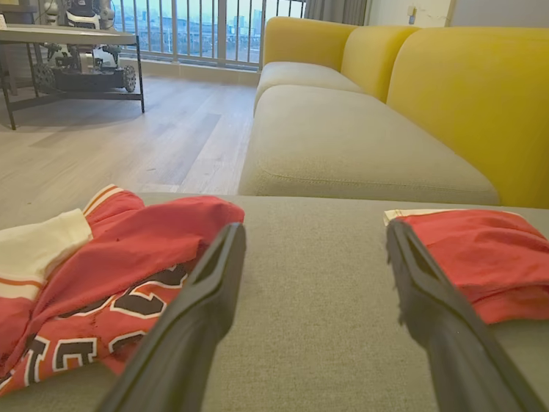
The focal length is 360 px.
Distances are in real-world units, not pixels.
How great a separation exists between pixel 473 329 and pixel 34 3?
379.3 centimetres

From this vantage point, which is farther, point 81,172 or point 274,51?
point 274,51

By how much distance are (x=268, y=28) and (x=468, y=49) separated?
2158 millimetres

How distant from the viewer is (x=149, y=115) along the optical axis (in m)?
2.347

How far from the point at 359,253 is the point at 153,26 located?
4191mm

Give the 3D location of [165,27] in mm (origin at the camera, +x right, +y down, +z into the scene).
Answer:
(-1131, -1873, 3854)

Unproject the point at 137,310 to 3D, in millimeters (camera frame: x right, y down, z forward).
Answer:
(-91, 70, 253)

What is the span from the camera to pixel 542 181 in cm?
69.4

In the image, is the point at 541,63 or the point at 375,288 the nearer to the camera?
the point at 375,288

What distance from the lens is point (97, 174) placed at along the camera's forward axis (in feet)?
4.916

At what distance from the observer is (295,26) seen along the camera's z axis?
2783 millimetres

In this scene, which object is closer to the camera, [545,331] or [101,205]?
[545,331]

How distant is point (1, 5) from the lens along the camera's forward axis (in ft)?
8.170

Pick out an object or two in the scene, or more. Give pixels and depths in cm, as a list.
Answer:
- low table [56,37]: 182.1 cm
- yellow backrest [540,112]: 68.7 cm
- jersey [63,290]: 27.8 cm

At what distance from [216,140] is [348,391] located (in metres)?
1.878

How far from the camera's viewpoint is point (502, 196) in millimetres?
784

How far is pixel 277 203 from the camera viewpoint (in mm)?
501

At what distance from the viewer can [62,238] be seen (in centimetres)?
30.9
